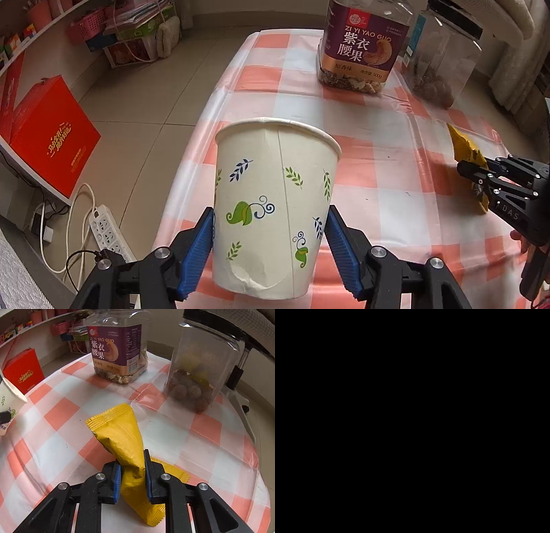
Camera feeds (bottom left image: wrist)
Compute the depth of the spot at (x=78, y=407) in camera coordinates. Roughly is fine. Tell me briefly. -> Roughly 201 mm.
Which one is deeper in the image, the yellow snack wrapper seen at (x=121, y=436) or the spot at (x=119, y=324)? Tell me briefly. -> The spot at (x=119, y=324) is the farther one.
Relative to the spot at (x=108, y=443), how far back does the spot at (x=181, y=470) sit? Roughly is fine. Tell me briefly. -> 46 mm more distance.
The spot at (x=109, y=519) is how far from the camera? Roughly is fine. Tell me briefly. -> Estimated at 105 mm.
Is the spot at (x=126, y=512) out past 57 mm from the camera? -> Yes
What's the depth of the spot at (x=39, y=433) in this frame? Roughly is fine. Tell me briefly. -> Its depth is about 164 mm.
